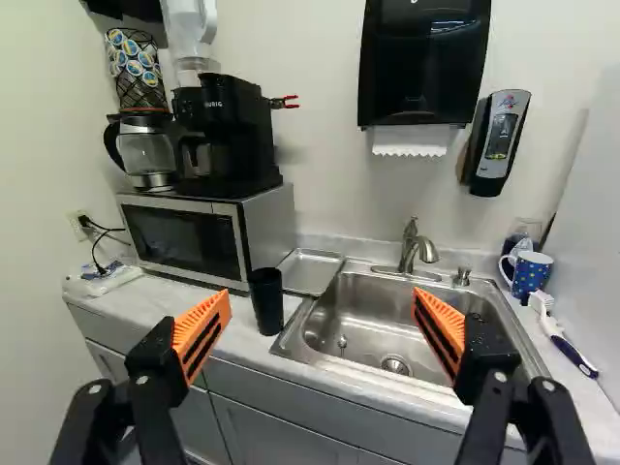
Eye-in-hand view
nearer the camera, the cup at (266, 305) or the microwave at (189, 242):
the cup
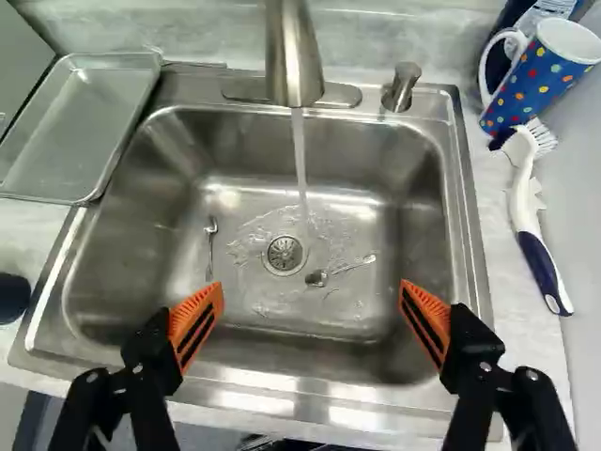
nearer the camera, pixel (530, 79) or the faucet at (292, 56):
the faucet at (292, 56)
